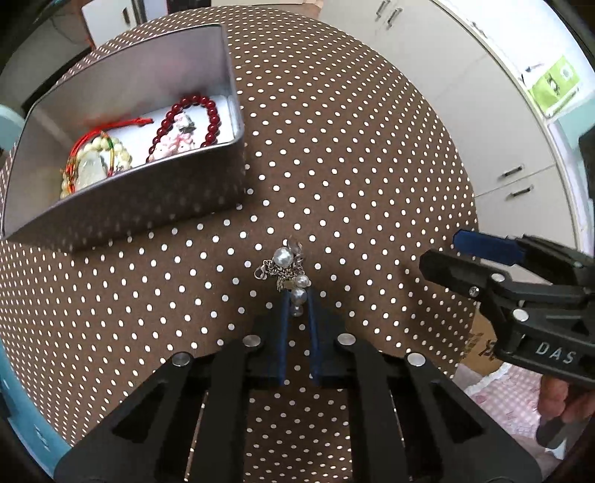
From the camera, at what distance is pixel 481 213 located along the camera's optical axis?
726mm

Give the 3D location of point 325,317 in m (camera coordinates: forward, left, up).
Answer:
(0.095, -0.012, -0.033)

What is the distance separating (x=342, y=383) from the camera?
64mm

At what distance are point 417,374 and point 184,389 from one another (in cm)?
6.9

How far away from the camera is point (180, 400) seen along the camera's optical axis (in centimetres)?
4.6

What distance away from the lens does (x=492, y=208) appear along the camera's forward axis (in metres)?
0.66

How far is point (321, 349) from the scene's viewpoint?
0.245ft

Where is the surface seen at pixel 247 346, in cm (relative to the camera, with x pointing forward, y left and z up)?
(7.2, 1.7, -3.6)

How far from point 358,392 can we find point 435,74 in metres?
1.00

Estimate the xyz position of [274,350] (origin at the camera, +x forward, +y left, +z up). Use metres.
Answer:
(0.074, 0.008, -0.038)

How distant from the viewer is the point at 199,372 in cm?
6.1

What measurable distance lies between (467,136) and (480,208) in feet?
0.98

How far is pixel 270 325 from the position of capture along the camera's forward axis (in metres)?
0.09

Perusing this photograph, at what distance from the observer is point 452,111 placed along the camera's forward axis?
0.62 m

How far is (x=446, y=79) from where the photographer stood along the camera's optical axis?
1.814ft
